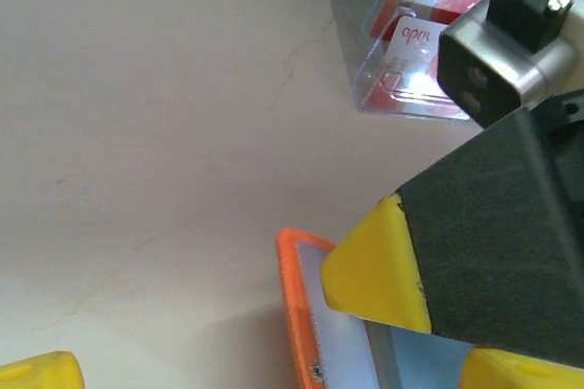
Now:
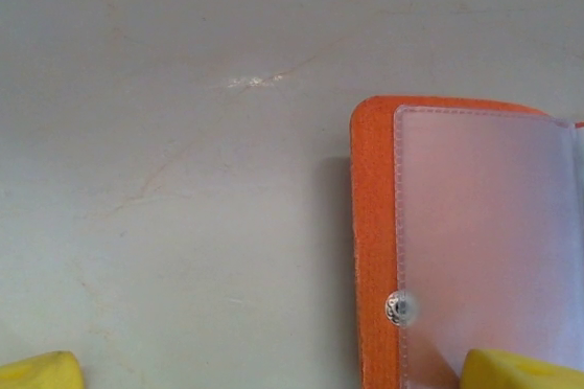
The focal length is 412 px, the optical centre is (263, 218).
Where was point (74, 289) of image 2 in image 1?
hidden
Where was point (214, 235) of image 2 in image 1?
[122, 336]
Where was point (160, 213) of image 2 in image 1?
[86, 323]
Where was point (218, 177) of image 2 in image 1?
[127, 298]
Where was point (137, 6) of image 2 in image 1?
[79, 189]
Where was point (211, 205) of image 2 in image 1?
[121, 316]
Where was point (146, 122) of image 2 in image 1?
[81, 263]
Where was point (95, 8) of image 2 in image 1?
[51, 190]
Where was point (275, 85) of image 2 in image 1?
[166, 238]
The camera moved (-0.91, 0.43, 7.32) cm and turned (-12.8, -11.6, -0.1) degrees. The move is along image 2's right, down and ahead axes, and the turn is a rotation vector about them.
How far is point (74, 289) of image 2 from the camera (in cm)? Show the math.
In image 1: hidden, so can't triangulate
Depth by eye ≈ 10.0 cm
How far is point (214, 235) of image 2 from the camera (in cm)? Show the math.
In image 1: (122, 336)
Lens distortion: small
Corrected for the turn = (122, 336) rotated by (12.8, 11.6, 0.1) degrees = (214, 237)
Disparity in y = 237 - 235 = 2 px, too small to triangulate
Depth by eye ≈ 10.7 cm
